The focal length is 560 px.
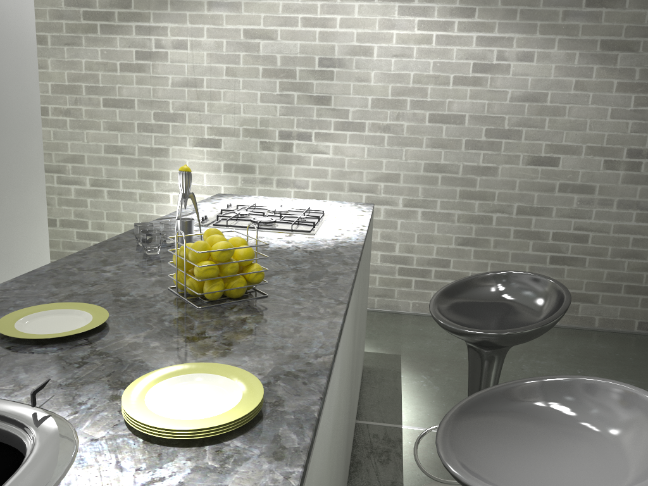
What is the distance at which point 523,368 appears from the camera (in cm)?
342

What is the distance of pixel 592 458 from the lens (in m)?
1.10

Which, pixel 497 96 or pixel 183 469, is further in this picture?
pixel 497 96

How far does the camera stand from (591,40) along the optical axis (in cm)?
373

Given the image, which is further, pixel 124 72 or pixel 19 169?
pixel 124 72

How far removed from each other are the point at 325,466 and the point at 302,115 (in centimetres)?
327

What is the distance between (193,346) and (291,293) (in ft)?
1.33

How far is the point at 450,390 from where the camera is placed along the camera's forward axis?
3094 millimetres

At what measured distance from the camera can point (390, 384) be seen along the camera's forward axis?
10.3 ft

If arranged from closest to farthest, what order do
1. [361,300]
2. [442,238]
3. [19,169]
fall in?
[361,300] < [19,169] < [442,238]

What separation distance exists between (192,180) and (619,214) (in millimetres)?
3111

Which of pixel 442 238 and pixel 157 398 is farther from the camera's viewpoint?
pixel 442 238

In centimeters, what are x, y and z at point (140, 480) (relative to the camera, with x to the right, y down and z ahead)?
(-23, 30, 71)

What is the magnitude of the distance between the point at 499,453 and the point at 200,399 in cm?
61

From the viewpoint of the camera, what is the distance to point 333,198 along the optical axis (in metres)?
4.17

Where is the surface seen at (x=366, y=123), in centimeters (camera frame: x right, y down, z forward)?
(30, -86, 403)

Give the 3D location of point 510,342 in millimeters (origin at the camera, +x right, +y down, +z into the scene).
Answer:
(573, 307, 1727)

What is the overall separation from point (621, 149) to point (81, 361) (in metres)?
3.85

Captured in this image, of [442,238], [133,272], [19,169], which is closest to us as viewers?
[133,272]

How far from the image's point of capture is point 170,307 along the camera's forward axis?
4.39 feet

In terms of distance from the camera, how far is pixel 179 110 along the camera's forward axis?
4.18 meters

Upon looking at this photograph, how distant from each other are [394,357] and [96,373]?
2672 mm

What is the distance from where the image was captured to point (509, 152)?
394cm
